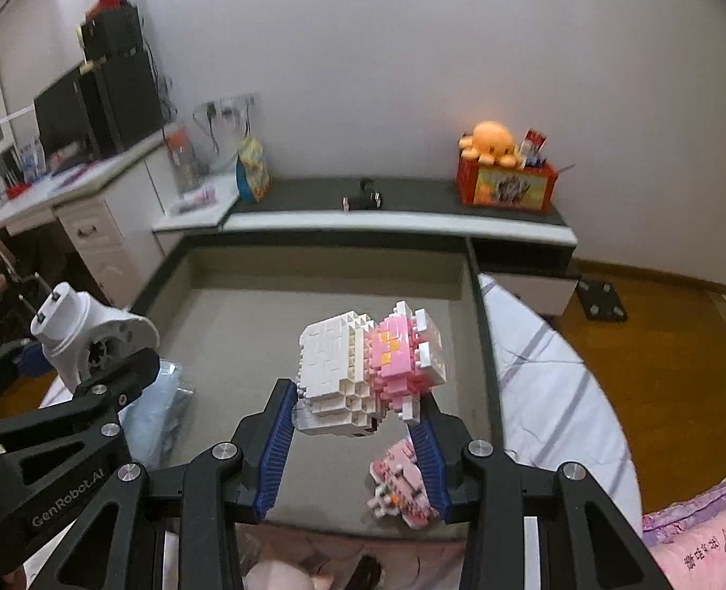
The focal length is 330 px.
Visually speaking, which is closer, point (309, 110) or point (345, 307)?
point (345, 307)

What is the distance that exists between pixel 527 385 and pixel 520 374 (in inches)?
0.42

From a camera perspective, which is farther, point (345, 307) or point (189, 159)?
point (189, 159)

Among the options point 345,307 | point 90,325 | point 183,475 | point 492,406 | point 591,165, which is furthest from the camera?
point 591,165

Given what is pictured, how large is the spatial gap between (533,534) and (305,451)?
0.163 m

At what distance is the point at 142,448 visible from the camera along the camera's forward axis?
0.554ft

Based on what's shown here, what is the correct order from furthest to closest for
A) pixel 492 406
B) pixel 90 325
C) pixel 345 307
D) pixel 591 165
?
pixel 591 165 > pixel 345 307 > pixel 492 406 > pixel 90 325

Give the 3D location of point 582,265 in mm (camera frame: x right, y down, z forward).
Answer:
(1091, -153, 1365)

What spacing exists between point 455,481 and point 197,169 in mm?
1436

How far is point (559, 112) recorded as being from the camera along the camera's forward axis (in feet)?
3.068

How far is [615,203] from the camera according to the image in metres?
1.128

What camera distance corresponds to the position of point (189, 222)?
0.998 metres

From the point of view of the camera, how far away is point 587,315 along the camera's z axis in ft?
3.881

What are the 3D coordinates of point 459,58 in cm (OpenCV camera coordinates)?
(33.6, -81.0, 87.7)

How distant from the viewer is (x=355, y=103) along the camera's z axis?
3.402 ft

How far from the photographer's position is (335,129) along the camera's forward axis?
3.649 feet

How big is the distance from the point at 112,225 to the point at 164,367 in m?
0.938

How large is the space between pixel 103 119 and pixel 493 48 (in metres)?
1.357

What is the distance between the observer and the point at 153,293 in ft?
0.838

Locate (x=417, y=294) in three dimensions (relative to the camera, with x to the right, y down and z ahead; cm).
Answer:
(5.1, 0.0, 30.0)

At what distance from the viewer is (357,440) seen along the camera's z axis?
0.204 meters

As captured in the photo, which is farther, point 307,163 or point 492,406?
point 307,163

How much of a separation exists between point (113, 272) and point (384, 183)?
1.081 meters
